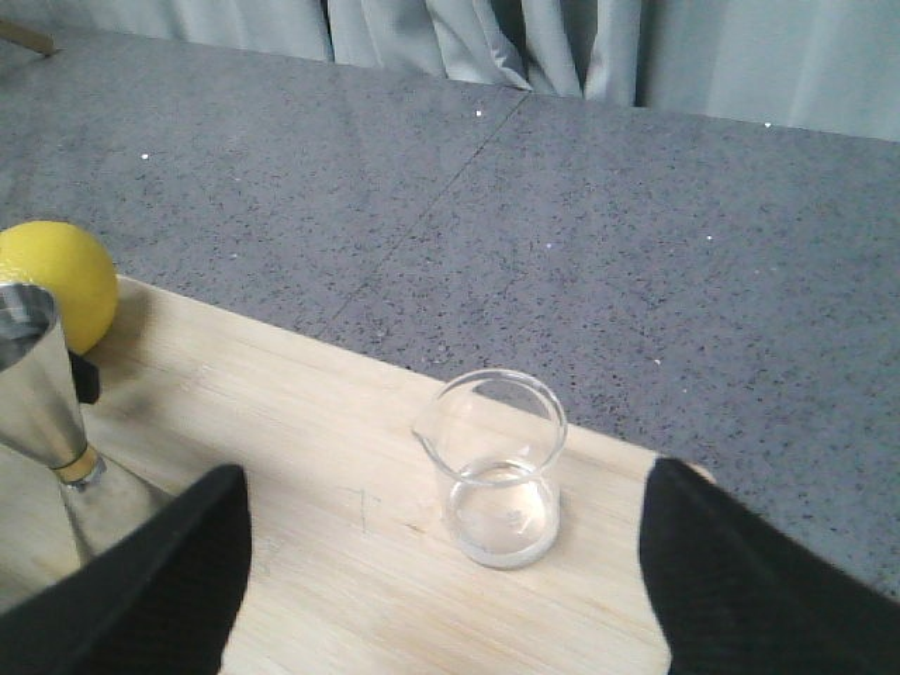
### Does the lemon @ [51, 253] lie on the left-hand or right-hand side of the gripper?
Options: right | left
left

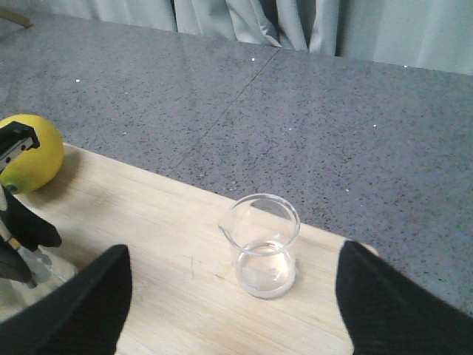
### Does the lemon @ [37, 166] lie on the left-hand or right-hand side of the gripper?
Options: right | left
left

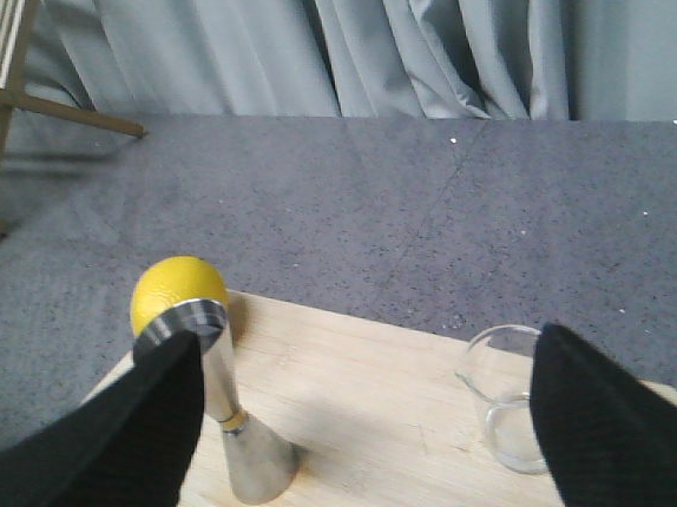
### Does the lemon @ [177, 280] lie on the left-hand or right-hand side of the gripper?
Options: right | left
left

